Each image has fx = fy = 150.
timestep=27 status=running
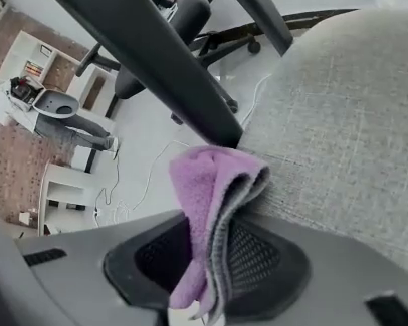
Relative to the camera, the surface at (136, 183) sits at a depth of 117.9 cm.
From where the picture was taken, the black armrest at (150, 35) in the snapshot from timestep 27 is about 6.2 cm away.
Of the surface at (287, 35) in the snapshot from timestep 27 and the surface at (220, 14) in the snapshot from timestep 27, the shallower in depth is the surface at (287, 35) in the snapshot from timestep 27.
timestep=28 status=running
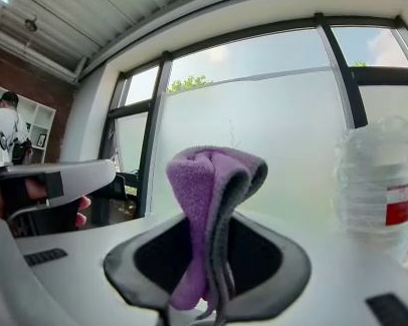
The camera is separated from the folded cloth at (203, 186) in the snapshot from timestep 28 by 9.5 cm.
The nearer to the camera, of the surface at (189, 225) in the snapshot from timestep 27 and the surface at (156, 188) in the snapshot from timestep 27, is the surface at (189, 225) in the snapshot from timestep 27.
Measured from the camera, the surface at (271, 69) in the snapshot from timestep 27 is 61.8 cm away.
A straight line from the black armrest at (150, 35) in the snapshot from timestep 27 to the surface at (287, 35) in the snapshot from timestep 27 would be 18.5 cm long.
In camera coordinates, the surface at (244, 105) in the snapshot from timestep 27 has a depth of 69.0 cm.
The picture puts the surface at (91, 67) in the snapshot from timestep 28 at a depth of 190.0 cm.
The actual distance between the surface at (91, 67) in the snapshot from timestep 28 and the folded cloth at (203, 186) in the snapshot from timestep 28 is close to 306.1 cm.
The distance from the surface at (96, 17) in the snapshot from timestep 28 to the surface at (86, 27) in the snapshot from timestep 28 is 29.0 cm.
